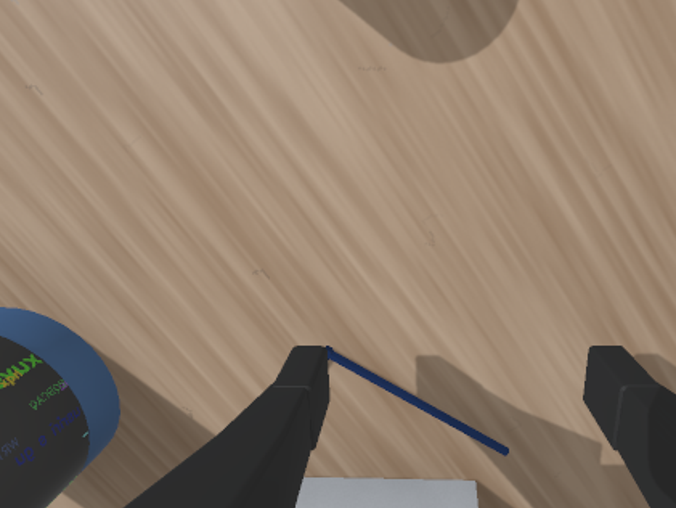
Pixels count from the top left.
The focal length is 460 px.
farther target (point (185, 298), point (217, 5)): Point (185, 298)
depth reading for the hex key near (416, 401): 146 millimeters
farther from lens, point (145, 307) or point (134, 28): Point (145, 307)
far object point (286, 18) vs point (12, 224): Point (12, 224)
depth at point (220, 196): 142 millimeters
